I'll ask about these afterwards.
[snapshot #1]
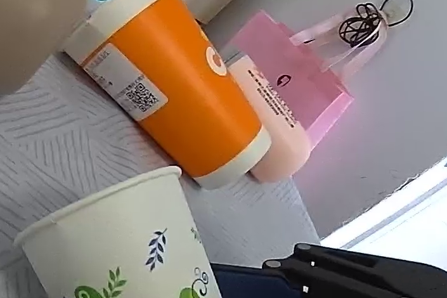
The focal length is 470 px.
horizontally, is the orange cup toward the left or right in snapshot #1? left
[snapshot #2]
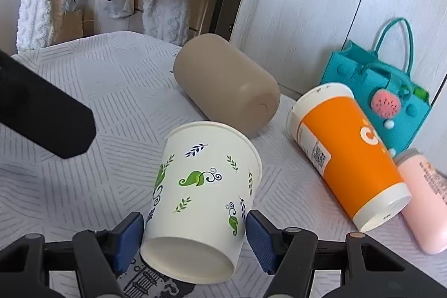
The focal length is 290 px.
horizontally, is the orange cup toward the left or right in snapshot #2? right
